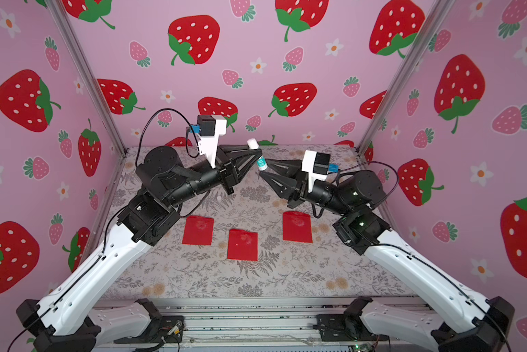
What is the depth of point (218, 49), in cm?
91.3
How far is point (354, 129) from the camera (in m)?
1.196
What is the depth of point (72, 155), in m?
0.881
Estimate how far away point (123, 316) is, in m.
0.568
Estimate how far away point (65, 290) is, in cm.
39.3
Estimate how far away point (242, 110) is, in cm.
111.3
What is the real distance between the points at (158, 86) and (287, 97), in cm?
53.6
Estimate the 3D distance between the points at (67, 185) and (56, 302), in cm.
57.7
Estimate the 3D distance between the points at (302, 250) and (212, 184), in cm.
58.8
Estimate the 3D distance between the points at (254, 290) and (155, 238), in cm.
51.5
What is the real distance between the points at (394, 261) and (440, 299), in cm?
8.1
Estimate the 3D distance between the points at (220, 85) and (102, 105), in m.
0.498
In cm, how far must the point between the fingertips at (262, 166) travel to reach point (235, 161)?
9.4
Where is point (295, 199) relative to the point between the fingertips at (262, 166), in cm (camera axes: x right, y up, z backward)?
6.9, -7.2, 0.6
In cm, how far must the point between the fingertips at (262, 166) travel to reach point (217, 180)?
11.8
